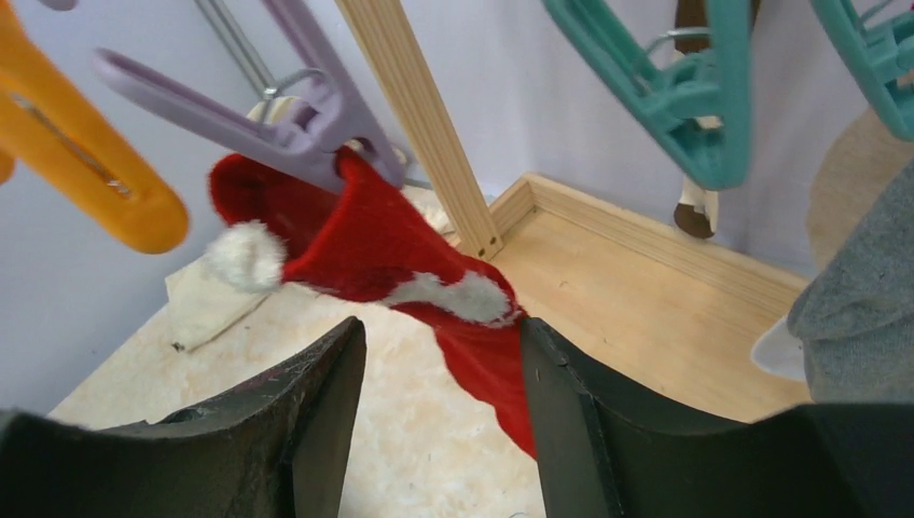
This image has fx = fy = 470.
<question>Gripper needs to go left or right to reach the red sock at (367, 237)?</question>
<answer>Left.</answer>
<question>how much left or right till im lined up with the purple clip at (313, 140)</question>
<answer>Left: 2.6 centimeters.</answer>
<question>Need depth of the purple clip at (313, 140) from the camera.</question>
<answer>Around 9.8 centimeters.</answer>
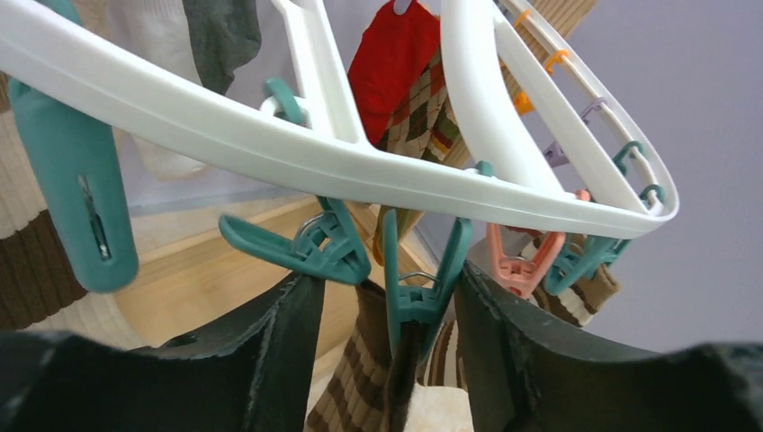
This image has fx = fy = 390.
<question>Gripper needs to go left or right to reach the teal clip at (419, 301)?</question>
<answer>Right.</answer>
<question>Need depth of the teal clip at (419, 301) from the camera.</question>
<answer>Around 12.5 centimeters.</answer>
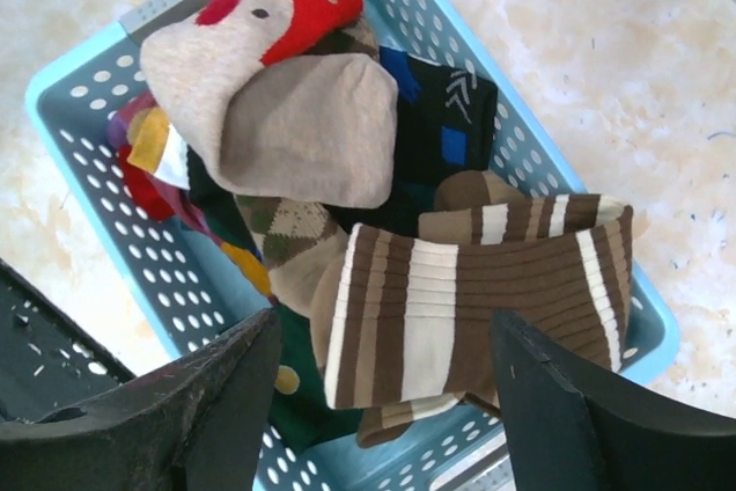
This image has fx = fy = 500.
<question>Gripper needs to go left or right to reach the brown-and-cream striped sock at (465, 303)?</question>
<answer>Right.</answer>
<question>Need depth of the blue basket at (83, 95) from the camera.</question>
<answer>Around 26.8 centimeters.</answer>
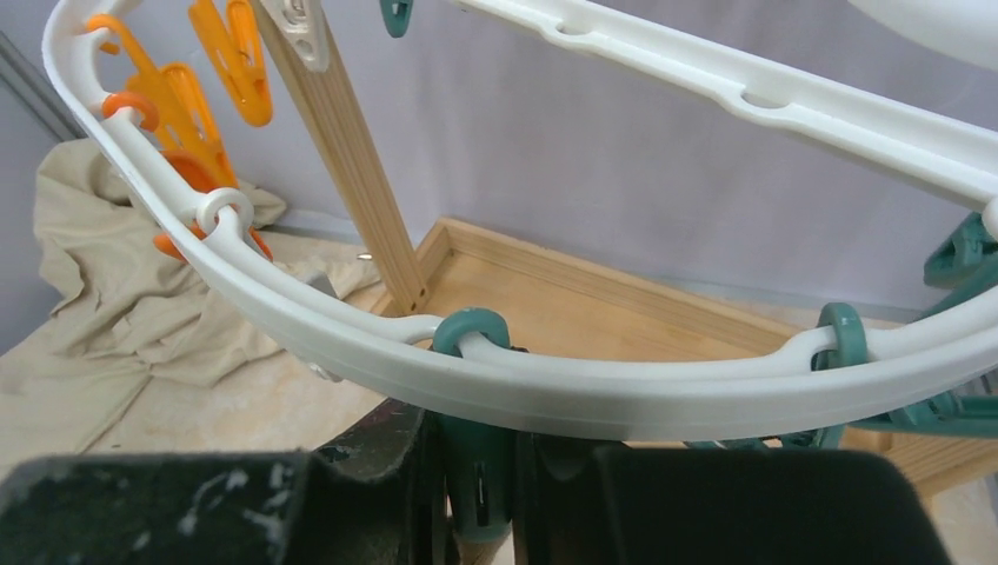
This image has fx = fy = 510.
<question>Need depth of the teal clip at (473, 336) from the camera.</question>
<answer>Around 9.4 centimeters.</answer>
